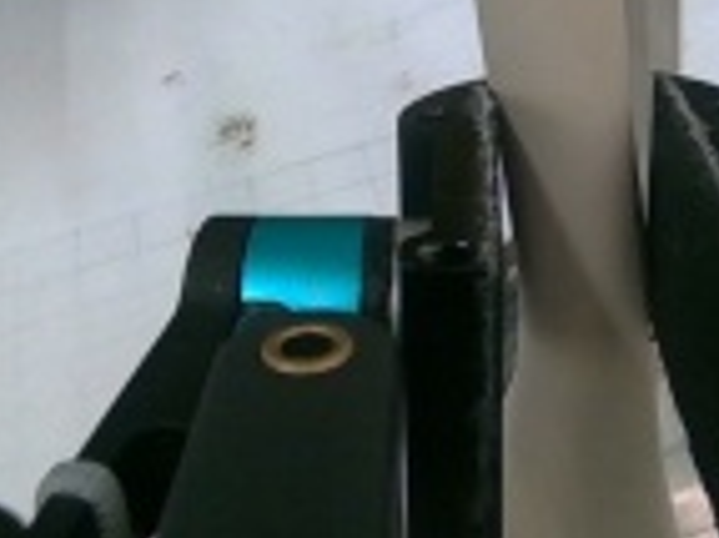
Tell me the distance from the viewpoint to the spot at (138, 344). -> 41 cm
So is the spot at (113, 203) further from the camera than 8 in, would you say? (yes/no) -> yes
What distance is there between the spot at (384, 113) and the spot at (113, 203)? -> 12 cm
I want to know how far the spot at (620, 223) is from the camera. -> 11 cm
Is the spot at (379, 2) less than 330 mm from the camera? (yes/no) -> no
